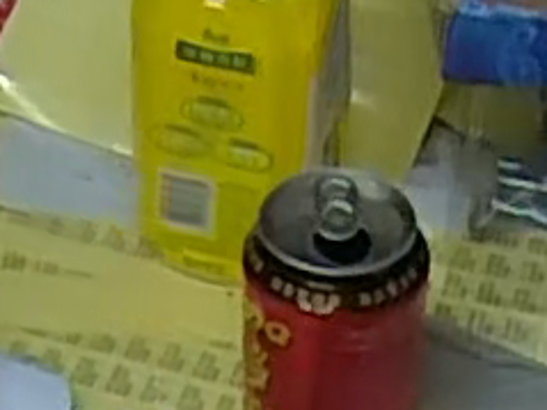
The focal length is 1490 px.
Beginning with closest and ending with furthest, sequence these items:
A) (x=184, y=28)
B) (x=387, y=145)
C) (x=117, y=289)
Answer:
(x=184, y=28), (x=117, y=289), (x=387, y=145)

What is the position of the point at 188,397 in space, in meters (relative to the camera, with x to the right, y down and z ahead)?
(-0.034, 0.077, 0.597)

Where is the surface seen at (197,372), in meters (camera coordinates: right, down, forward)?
(-0.031, 0.068, 0.605)

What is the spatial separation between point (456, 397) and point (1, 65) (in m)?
0.299

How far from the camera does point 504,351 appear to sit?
0.613m

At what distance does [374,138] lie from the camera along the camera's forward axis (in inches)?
27.84

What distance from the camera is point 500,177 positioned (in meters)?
0.613

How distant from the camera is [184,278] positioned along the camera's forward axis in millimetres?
644

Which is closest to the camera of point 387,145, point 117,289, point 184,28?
point 184,28

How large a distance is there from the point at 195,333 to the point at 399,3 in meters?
0.215

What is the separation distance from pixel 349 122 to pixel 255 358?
0.195m

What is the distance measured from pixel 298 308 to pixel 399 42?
25.8 centimetres

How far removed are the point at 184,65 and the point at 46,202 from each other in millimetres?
143

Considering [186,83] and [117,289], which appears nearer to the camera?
[186,83]

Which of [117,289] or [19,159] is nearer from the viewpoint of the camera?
[117,289]

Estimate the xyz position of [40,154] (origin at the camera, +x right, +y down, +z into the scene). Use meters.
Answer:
(-0.112, -0.024, 0.720)

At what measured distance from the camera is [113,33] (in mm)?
745

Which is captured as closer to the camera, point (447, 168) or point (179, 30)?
point (179, 30)

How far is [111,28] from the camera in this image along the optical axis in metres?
0.744

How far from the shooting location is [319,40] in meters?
0.557

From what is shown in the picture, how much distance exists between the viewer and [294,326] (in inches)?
19.65

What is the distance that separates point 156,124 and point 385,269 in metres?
0.146

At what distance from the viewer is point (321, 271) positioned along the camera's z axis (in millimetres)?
490
